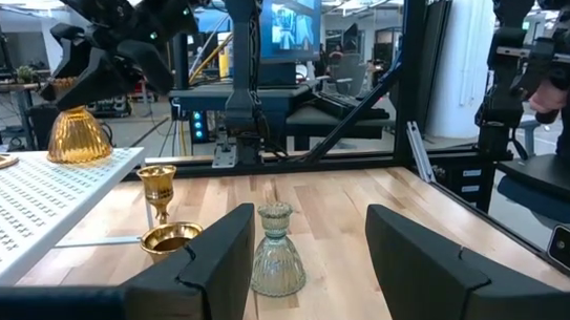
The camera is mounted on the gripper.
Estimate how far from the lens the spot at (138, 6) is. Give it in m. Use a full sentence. From the lens, the spot at (138, 6) is about 0.369 metres away.
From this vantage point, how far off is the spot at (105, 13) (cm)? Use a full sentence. Along the camera's viewing axis, the spot at (105, 13) is 34.3 centimetres out.
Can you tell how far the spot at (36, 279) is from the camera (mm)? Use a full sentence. Relative to the camera, the spot at (36, 279) sits at a depth of 410 millimetres.
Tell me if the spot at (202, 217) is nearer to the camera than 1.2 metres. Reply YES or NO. YES.
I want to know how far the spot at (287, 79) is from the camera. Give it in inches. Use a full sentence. The estimated depth of the spot at (287, 79) from the camera is 50.0 inches.
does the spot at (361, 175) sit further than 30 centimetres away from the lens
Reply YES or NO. YES.
